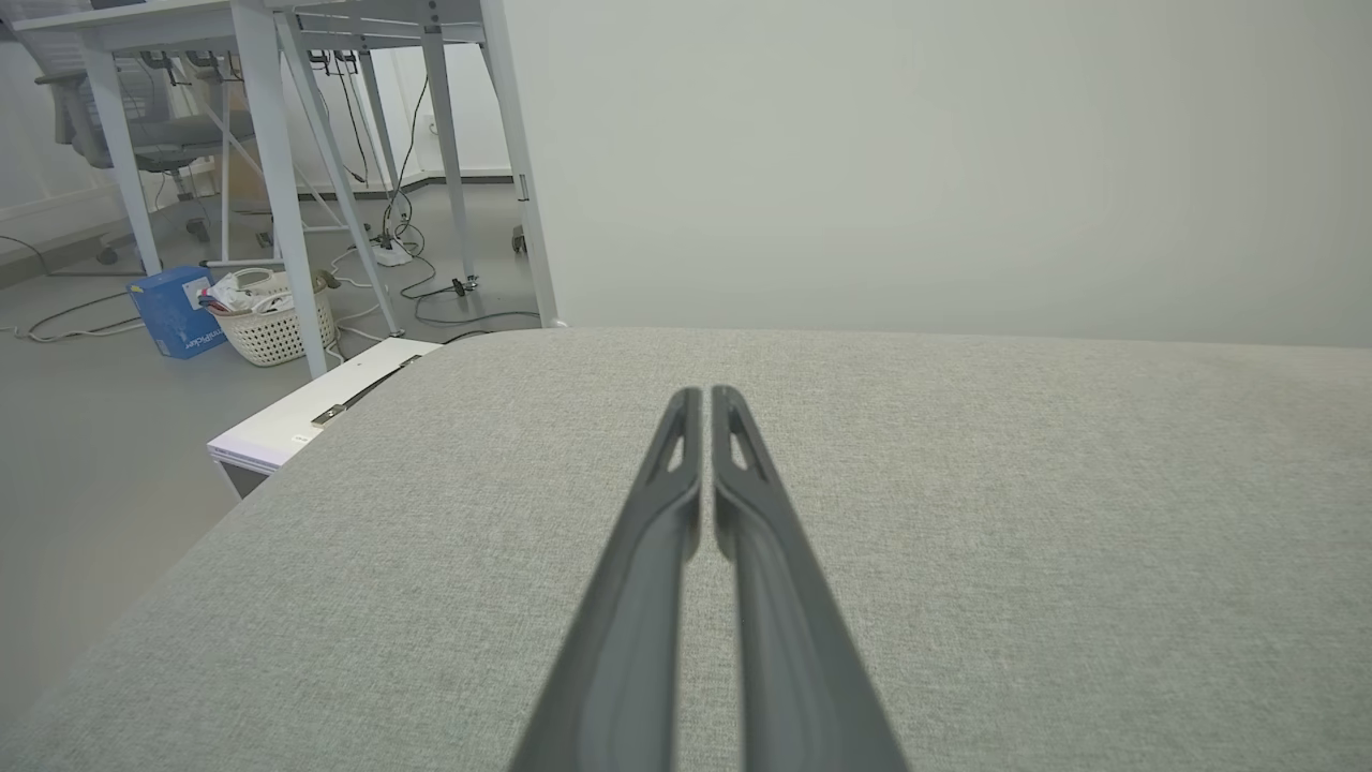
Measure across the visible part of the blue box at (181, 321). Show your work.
Real span ≈ 22.9 cm
Endpoints: (165, 270), (192, 355)
Span in the image = sqrt((192 - 165)^2 + (355 - 270)^2) = 89 px
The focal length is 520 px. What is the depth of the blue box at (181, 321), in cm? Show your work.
Distance = focal length * real span / span in the image = 520 * 22.9 / 89 = 133.8 cm
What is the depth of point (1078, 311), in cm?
64.0
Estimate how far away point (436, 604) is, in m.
0.25
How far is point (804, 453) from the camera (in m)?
0.32
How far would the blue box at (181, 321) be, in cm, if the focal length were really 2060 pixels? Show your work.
Distance = focal length * real span / span in the image = 2060 * 22.9 / 89 = 530.0 cm
